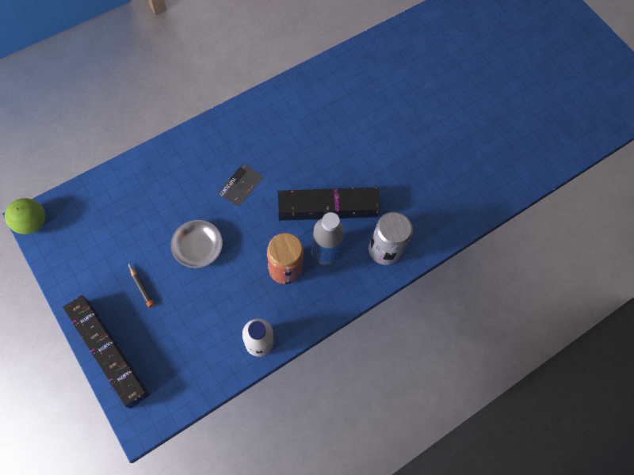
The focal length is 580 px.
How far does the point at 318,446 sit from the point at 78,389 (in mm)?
710

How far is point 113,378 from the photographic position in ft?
3.321

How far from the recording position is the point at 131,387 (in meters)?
1.008

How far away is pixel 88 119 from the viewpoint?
2.001 m

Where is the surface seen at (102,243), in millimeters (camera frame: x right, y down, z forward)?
(-422, 12, 1145)

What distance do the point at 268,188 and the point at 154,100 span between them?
1.031 metres

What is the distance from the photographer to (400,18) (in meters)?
1.384

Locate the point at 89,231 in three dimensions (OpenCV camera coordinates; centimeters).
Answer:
(-45.0, -1.2, 115.2)

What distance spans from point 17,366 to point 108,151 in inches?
29.12

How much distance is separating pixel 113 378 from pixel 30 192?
112.5 cm

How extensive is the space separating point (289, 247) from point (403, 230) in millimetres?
209

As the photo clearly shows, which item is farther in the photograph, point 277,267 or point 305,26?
point 305,26

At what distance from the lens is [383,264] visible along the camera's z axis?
1.150 m

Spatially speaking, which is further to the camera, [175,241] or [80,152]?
[80,152]

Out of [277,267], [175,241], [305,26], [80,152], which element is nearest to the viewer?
[277,267]

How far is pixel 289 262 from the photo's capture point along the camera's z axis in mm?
1026

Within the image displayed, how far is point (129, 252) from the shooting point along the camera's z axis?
114.1 cm

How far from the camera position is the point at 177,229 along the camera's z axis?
1.138 metres

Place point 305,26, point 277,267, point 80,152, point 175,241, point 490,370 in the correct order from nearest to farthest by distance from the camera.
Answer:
point 277,267 → point 175,241 → point 490,370 → point 80,152 → point 305,26

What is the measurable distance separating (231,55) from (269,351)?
4.567 ft

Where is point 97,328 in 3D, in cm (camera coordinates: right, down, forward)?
(-39.4, 16.3, 104.2)

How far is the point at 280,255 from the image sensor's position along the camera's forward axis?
3.380ft

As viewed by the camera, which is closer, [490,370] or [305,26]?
[490,370]
